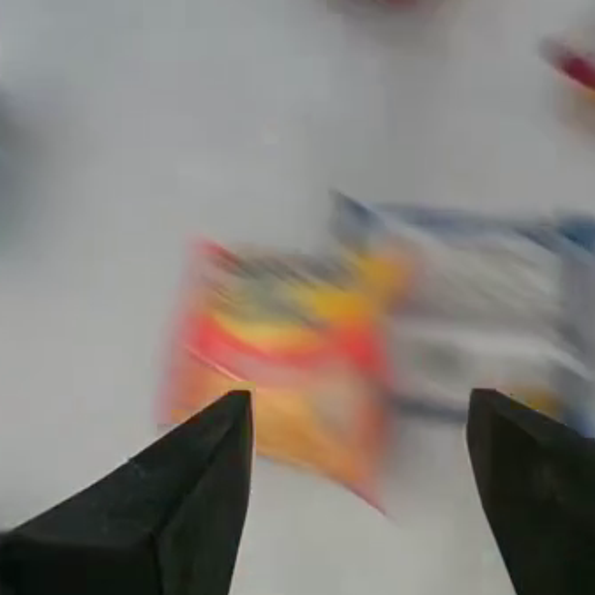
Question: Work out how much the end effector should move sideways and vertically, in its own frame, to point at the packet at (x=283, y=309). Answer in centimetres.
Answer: 3 centimetres left / 3 centimetres down

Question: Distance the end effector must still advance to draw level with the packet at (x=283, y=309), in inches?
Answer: roughly 7 inches

